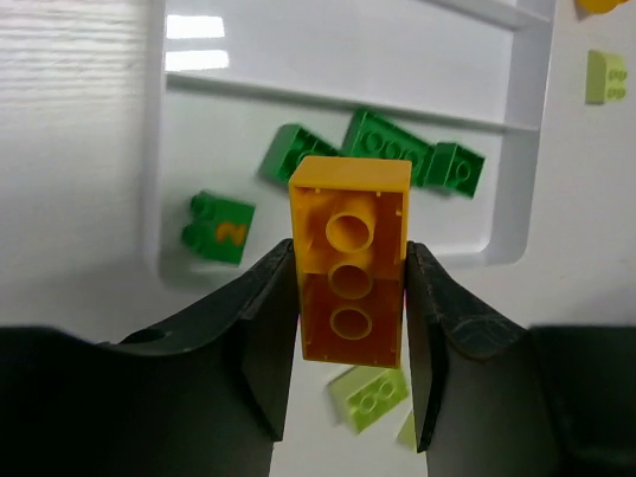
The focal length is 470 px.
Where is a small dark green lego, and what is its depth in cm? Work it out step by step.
Location: (217, 231)
Edges: (208, 258), (225, 199)
Size in pixels = √((225 - 208)² + (258 - 199)²) = 61 px
Actual size ≈ 2.9 cm
Distance from the camera = focal length × actual size / size in pixels = 470 × 2.9 / 61 = 22.3 cm
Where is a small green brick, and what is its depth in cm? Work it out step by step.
Location: (606, 68)
Edges: (606, 52), (606, 101)
Size in pixels = 101 - 52 = 49 px
Actual size ≈ 4.4 cm
Distance from the camera = focal length × actual size / size in pixels = 470 × 4.4 / 49 = 42.2 cm
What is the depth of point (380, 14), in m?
0.292
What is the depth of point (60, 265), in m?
0.214
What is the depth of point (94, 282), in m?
0.223
